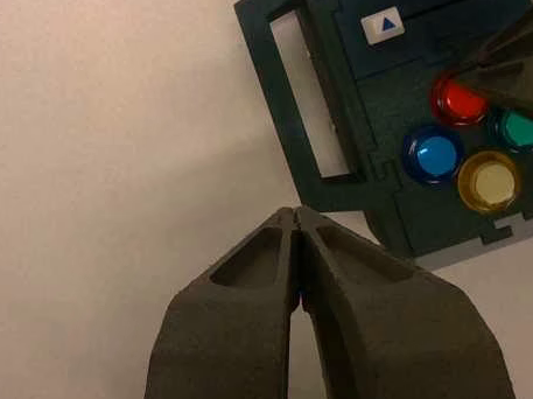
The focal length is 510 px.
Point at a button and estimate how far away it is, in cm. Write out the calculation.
Position in the image: (461, 104)
Edge pixels: (432, 92), (482, 119)
Size in the image = √((482 − 432)² + (119 − 92)²) = 57 px
True size ≈ 2.9 cm
Distance = focal length × true size / size in the image = 510 × 2.9 / 57 = 25.9 cm
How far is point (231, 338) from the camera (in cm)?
6.2
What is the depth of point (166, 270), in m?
0.357
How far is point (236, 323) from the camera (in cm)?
6.3
